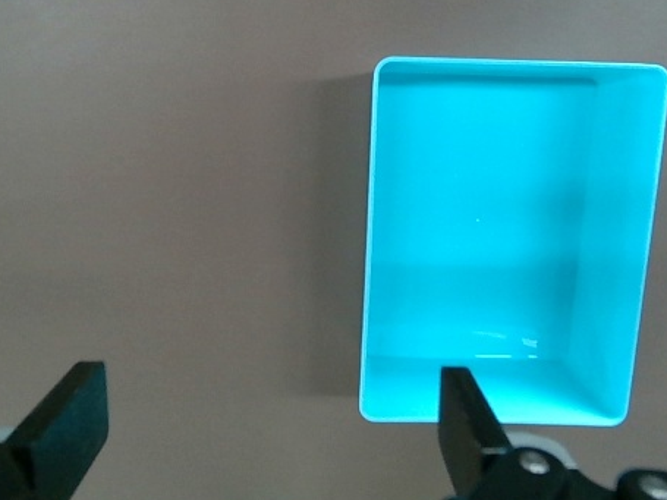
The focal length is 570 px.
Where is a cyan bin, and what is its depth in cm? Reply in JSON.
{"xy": [509, 241], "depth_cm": 58.3}
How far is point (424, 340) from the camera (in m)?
0.601
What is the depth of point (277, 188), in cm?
57.4
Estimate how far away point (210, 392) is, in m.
0.611
